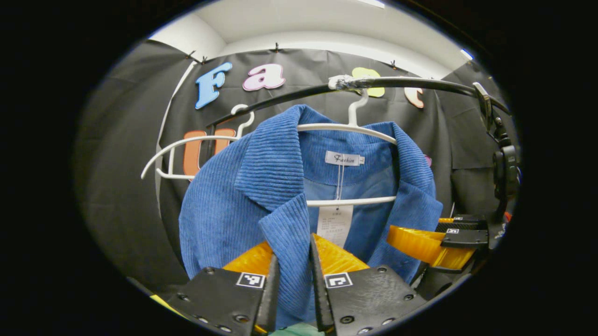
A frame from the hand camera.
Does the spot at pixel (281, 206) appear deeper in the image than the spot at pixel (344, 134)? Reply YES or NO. NO
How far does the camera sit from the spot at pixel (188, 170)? 576 millimetres
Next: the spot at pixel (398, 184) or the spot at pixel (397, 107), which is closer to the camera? the spot at pixel (398, 184)
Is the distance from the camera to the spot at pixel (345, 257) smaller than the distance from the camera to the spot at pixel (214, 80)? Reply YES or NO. YES
